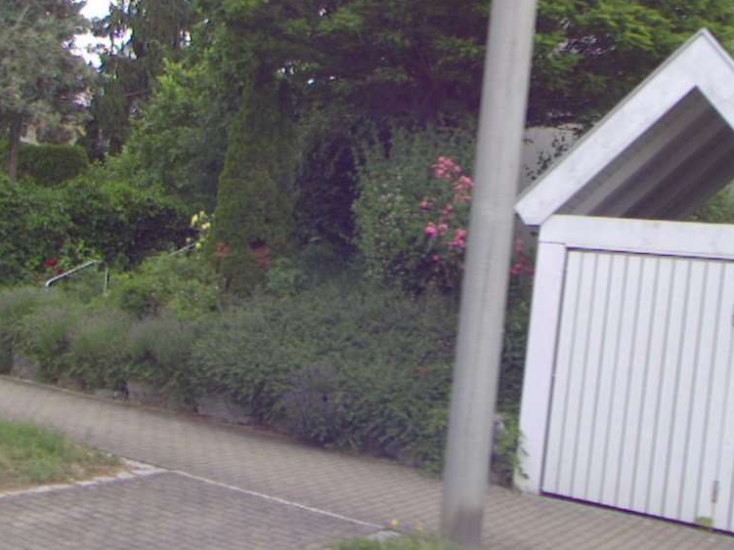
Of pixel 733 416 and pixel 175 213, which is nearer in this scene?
pixel 733 416

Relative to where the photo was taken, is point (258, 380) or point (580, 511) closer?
point (580, 511)

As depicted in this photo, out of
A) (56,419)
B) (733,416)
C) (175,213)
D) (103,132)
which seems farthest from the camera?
(103,132)

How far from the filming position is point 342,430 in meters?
9.18

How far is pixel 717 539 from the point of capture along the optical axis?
717cm

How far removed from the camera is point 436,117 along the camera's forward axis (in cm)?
1229

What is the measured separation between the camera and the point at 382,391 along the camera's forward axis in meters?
9.06

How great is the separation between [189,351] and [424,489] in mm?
3580

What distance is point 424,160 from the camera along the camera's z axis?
10683 mm

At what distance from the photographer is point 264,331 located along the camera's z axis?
10.3 meters

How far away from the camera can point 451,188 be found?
413 inches

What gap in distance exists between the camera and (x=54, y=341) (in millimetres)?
11494

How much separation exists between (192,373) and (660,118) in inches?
214

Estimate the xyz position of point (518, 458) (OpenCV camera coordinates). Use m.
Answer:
(1.30, 1.52, 8.16)

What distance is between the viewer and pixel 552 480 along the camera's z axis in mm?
8130

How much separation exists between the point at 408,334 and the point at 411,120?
3.21 m

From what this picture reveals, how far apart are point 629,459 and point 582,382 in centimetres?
73

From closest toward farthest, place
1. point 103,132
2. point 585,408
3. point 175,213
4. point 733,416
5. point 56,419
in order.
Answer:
1. point 733,416
2. point 585,408
3. point 56,419
4. point 175,213
5. point 103,132

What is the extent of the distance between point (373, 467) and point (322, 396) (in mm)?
916

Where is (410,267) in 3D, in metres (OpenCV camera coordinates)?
(0.49, -0.08, 10.51)

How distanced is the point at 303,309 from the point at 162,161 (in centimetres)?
788

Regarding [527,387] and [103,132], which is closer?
[527,387]

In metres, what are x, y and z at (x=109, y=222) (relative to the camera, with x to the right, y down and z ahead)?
(-4.76, -0.93, 18.20)
